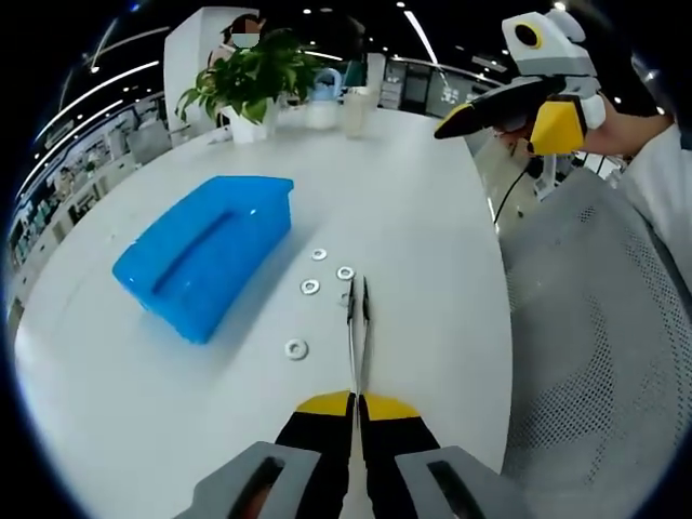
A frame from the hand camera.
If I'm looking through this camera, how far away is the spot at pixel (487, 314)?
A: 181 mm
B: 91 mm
A

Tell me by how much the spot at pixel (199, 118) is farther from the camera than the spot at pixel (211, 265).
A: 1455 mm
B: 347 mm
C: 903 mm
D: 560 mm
A

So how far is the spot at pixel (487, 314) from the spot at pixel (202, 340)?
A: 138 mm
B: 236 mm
B

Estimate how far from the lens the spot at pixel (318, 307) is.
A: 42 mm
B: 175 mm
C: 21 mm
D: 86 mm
B

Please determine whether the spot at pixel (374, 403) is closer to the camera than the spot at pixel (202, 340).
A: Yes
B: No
A

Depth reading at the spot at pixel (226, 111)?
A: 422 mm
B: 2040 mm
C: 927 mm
A

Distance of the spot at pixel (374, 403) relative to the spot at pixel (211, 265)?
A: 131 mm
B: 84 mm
A

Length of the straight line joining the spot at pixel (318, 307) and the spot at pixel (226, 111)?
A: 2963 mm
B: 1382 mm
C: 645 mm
C

